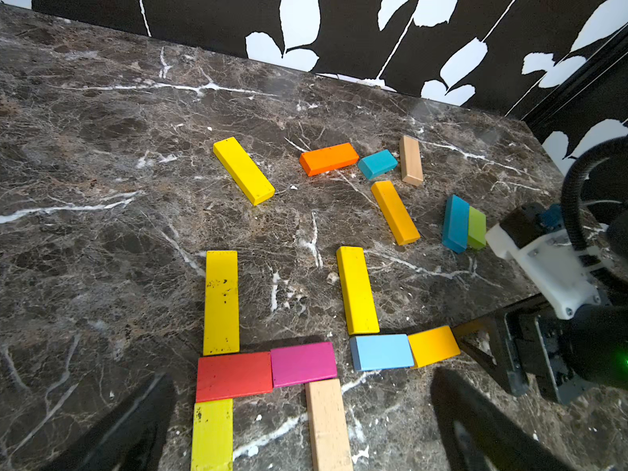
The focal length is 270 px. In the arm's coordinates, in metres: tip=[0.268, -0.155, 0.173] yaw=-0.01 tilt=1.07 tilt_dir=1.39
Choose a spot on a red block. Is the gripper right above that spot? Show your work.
Red block: at (233, 376)
Spot straight below the gripper: (243, 401)
Error right in the picture: about -0.011 m
Error up in the picture: about 0.016 m
Picture right, in the arm's axes = (cos(yaw), sin(yaw)) = (cos(-0.01), sin(-0.01)) = (1.000, -0.010)
Picture up, in the arm's axes = (-sin(yaw), cos(yaw)) = (0.010, 1.000)
Move = error right * picture right + error up * picture up = -0.011 * (1.000, -0.010) + 0.016 * (0.010, 1.000) = (-0.011, 0.016) m
Target = tip + move = (0.268, -0.155) + (-0.011, 0.016) = (0.257, -0.139) m
Distance to move = sqrt((-0.011)^2 + 0.016^2) = 0.019 m
Lined up (within 0.02 m)? 0.019 < 0.02, so yes
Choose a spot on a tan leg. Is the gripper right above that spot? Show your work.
Tan leg: at (328, 428)
Spot straight below the gripper: (243, 401)
Error right in the picture: about 0.069 m
Error up in the picture: about -0.017 m
Picture right, in the arm's axes = (cos(yaw), sin(yaw)) = (cos(-0.01), sin(-0.01)) = (1.000, -0.010)
Picture up, in the arm's axes = (-sin(yaw), cos(yaw)) = (0.010, 1.000)
Move = error right * picture right + error up * picture up = 0.069 * (1.000, -0.010) + (-0.017) * (0.010, 1.000) = (0.069, -0.018) m
Target = tip + move = (0.268, -0.155) + (0.069, -0.018) = (0.337, -0.173) m
Distance to move = sqrt(0.069^2 + (-0.018)^2) = 0.071 m
Lined up (within 0.02 m)? 0.071 >= 0.02, so no
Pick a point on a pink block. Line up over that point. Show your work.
Pink block: at (303, 365)
Spot straight below the gripper: (243, 401)
Error right in the picture: about 0.047 m
Error up in the picture: about 0.026 m
Picture right, in the arm's axes = (cos(yaw), sin(yaw)) = (cos(-0.01), sin(-0.01)) = (1.000, -0.010)
Picture up, in the arm's axes = (-sin(yaw), cos(yaw)) = (0.010, 1.000)
Move = error right * picture right + error up * picture up = 0.047 * (1.000, -0.010) + 0.026 * (0.010, 1.000) = (0.047, 0.026) m
Target = tip + move = (0.268, -0.155) + (0.047, 0.026) = (0.315, -0.129) m
Distance to move = sqrt(0.047^2 + 0.026^2) = 0.054 m
Lined up to begin with (within 0.02 m)? 0.054 >= 0.02, so no
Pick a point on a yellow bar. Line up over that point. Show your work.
Yellow bar: at (221, 302)
Spot straight below the gripper: (243, 401)
Error right in the picture: about -0.030 m
Error up in the picture: about 0.072 m
Picture right, in the arm's axes = (cos(yaw), sin(yaw)) = (cos(-0.01), sin(-0.01)) = (1.000, -0.010)
Picture up, in the arm's axes = (-sin(yaw), cos(yaw)) = (0.010, 1.000)
Move = error right * picture right + error up * picture up = -0.030 * (1.000, -0.010) + 0.072 * (0.010, 1.000) = (-0.029, 0.072) m
Target = tip + move = (0.268, -0.155) + (-0.029, 0.072) = (0.239, -0.083) m
Distance to move = sqrt((-0.029)^2 + 0.072^2) = 0.078 m
Lined up to begin with (within 0.02 m)? 0.078 >= 0.02, so no
